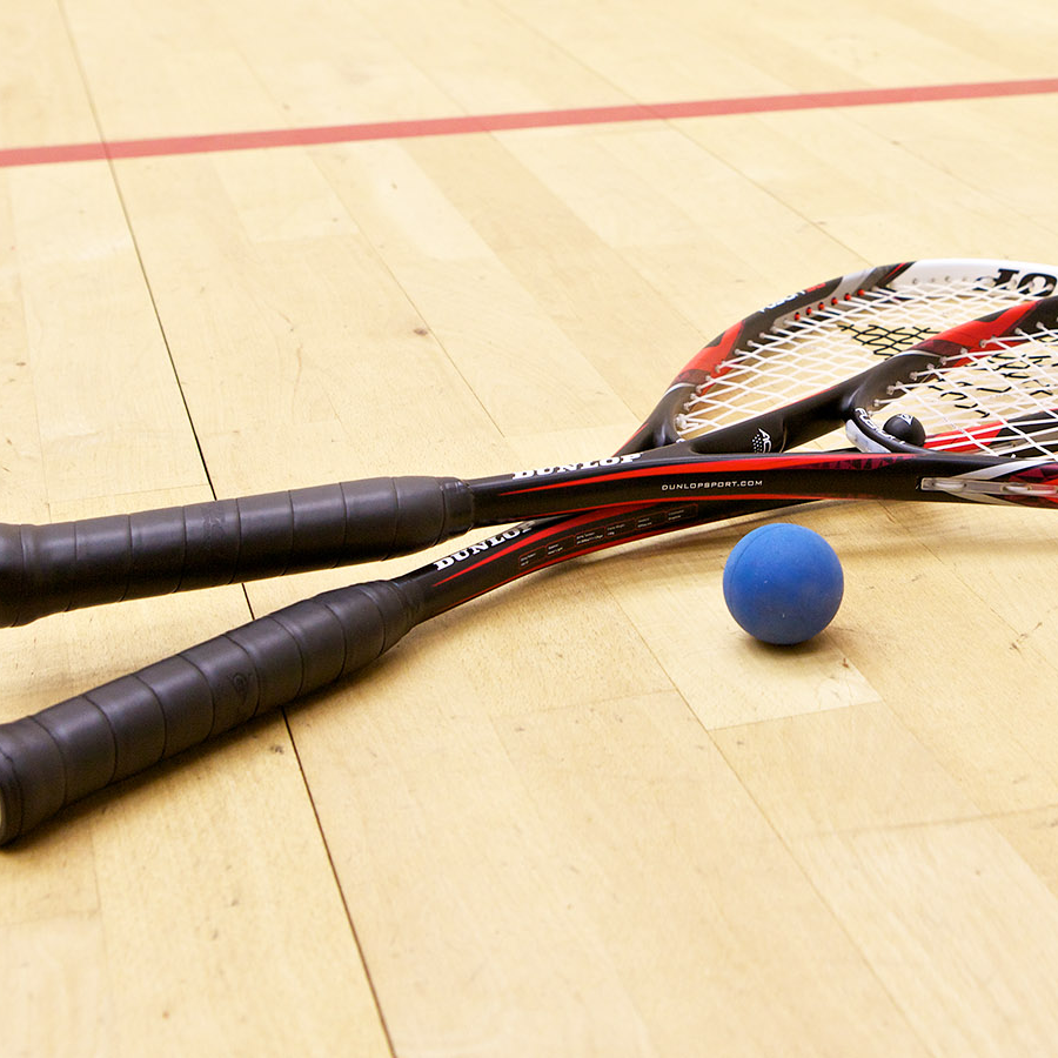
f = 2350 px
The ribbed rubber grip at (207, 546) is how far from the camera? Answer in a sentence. The picture puts the ribbed rubber grip at (207, 546) at a depth of 875 mm.
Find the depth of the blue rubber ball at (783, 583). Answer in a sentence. The depth of the blue rubber ball at (783, 583) is 916 mm.
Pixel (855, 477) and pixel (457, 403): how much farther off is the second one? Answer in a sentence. Relative to pixel (855, 477), pixel (457, 403) is further back by 172 mm.
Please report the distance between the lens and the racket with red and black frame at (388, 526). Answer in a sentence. The distance between the camera and the racket with red and black frame at (388, 526) comes out to 909 mm.
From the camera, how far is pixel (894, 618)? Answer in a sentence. From the lens, pixel (894, 618) is about 971 mm away.
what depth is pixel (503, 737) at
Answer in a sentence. Pixel (503, 737) sits 889 mm from the camera.
